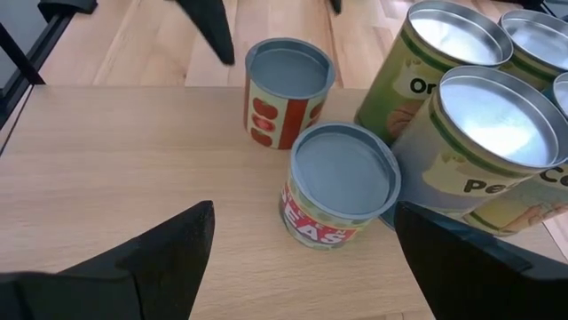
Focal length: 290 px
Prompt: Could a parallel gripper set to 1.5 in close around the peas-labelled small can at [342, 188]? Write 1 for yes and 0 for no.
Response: 0

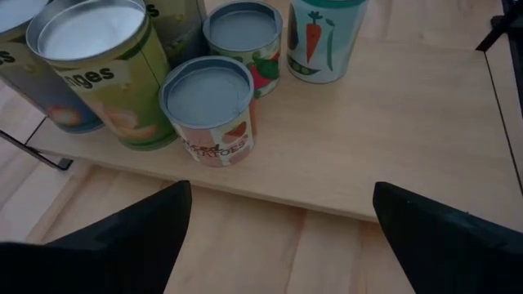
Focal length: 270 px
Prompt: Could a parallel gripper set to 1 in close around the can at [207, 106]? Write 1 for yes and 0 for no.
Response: 0

